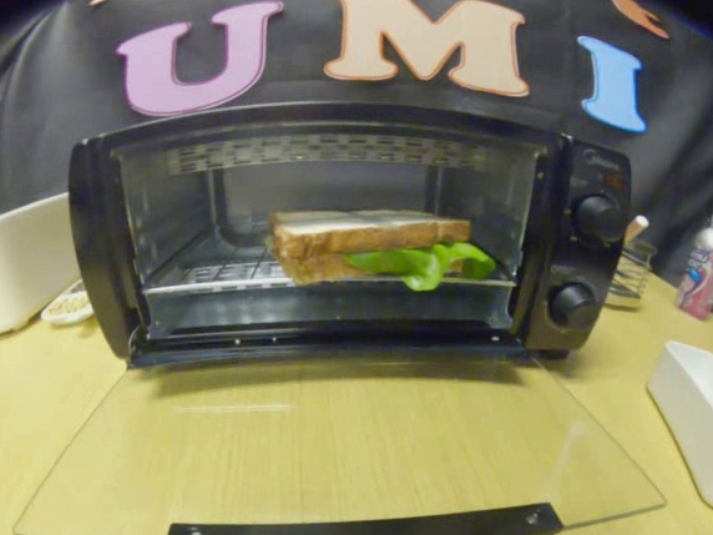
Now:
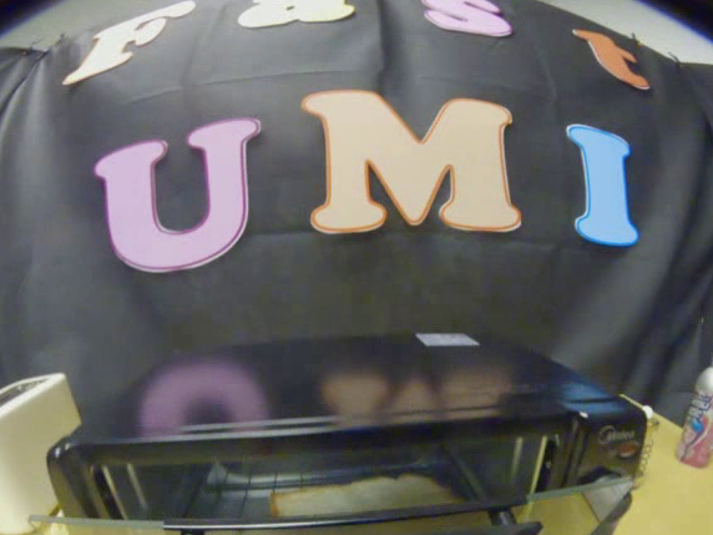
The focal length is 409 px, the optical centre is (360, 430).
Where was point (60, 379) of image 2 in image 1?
[64, 196]
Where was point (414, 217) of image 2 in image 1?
[424, 74]
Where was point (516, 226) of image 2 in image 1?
[524, 94]
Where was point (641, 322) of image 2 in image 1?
[645, 200]
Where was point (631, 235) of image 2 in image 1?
[638, 125]
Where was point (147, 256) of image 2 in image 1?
[161, 104]
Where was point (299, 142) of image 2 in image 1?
[318, 17]
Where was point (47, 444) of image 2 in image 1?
[50, 255]
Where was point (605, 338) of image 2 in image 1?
hidden
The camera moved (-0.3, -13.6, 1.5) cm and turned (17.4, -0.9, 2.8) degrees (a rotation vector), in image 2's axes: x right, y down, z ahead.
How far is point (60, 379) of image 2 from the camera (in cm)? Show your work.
Same point in image 1: (64, 196)
Lens distortion: too large to triangulate
Depth by eye ≈ 44.4 cm
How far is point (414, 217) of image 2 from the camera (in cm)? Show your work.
Same point in image 1: (424, 74)
Lens distortion: too large to triangulate
Depth by eye ≈ 57.8 cm
